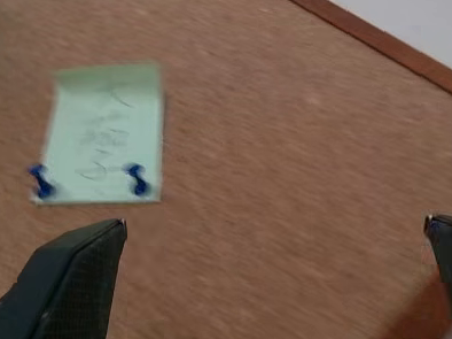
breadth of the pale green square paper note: 50 mm
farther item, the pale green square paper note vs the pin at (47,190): The pale green square paper note
